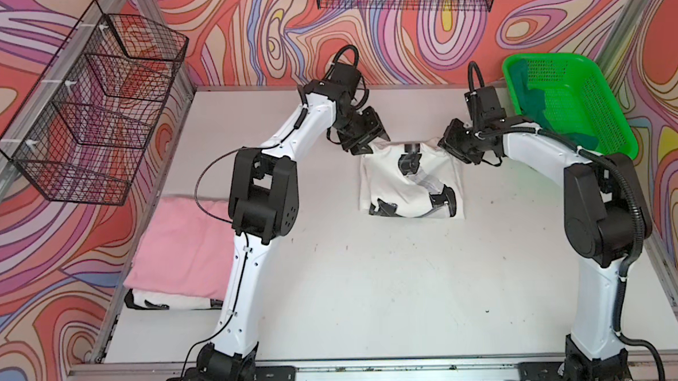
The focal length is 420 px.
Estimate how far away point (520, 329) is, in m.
0.829
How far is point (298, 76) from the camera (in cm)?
125.5
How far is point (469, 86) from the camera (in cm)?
83.8
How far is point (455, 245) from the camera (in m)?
0.926
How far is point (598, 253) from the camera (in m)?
0.554
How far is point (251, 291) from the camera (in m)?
0.638
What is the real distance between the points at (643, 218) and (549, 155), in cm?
14.6
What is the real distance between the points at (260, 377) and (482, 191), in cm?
61.4
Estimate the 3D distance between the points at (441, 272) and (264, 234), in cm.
42.7
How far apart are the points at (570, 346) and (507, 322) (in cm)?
15.5
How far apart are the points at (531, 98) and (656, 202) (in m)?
0.402
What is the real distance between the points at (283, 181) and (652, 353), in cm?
67.3
